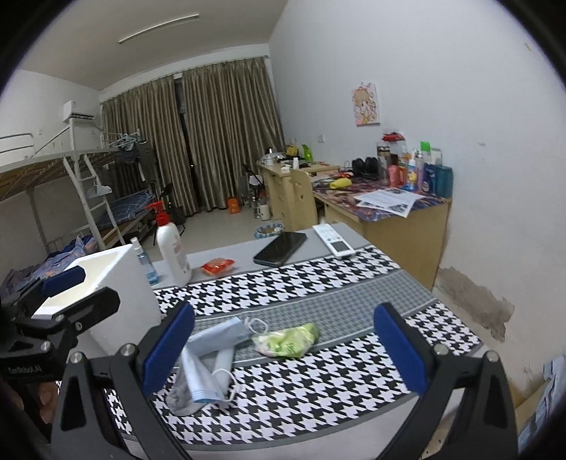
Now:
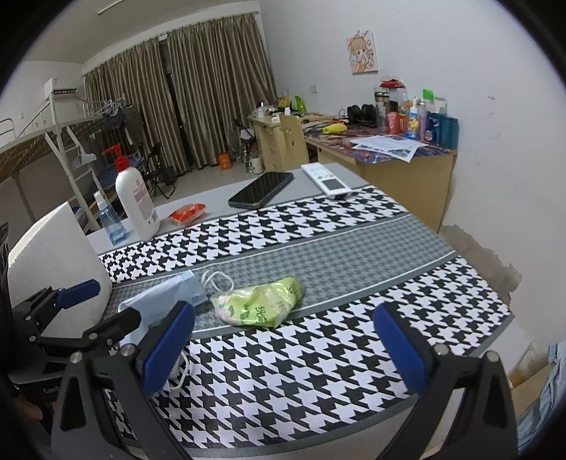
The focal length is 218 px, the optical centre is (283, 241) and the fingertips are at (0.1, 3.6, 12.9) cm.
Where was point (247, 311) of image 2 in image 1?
[280, 346]
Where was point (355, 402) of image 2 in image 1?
[357, 404]
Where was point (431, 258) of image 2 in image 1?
[415, 305]
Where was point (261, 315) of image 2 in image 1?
[290, 349]
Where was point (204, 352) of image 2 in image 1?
[247, 376]
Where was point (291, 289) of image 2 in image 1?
[311, 331]
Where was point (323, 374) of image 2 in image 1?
[334, 387]
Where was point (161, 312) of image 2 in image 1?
[213, 347]
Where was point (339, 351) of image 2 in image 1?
[345, 372]
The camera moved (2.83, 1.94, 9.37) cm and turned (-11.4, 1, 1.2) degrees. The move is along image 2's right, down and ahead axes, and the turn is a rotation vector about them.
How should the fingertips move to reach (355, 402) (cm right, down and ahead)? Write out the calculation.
In image 1: (357, 404)
Lens distortion: too large to triangulate
Estimated depth: about 13.0 cm
Right of the camera: about 5.7 cm
Down from the camera: about 12.8 cm
From the fingertips = (right, down, depth) - fingertips = (5.7, 12.8, 13.0) - (0.1, 3.6, 12.9) = (5.6, 9.2, 0.1) cm
Between the fingers? no
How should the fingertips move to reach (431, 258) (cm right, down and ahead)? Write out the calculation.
In image 1: (415, 305)
Lens distortion: too large to triangulate
Estimated depth: about 23.6 cm
Right of the camera: about 19.4 cm
Down from the camera: about 2.3 cm
From the fingertips = (right, down, depth) - fingertips = (19.4, 2.3, 23.6) - (0.1, 3.6, 12.9) = (19.3, -1.3, 10.7) cm
Between the fingers? no
